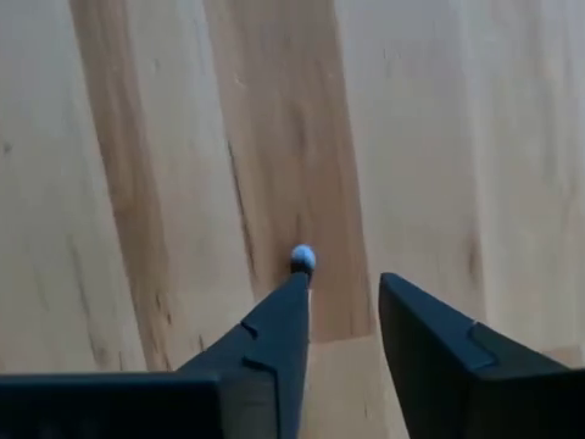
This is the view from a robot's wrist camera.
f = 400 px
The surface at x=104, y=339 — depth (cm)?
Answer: It's about 15.0 centimeters away.
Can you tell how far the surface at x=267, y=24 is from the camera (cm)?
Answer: It's 13.5 centimeters away.
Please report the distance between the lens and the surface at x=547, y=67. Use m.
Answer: Its depth is about 0.137 meters.
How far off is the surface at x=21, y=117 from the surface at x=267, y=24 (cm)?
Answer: About 9.0 centimeters.
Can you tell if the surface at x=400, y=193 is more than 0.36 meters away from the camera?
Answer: no
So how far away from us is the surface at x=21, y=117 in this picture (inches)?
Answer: I'd say 5.5 inches.
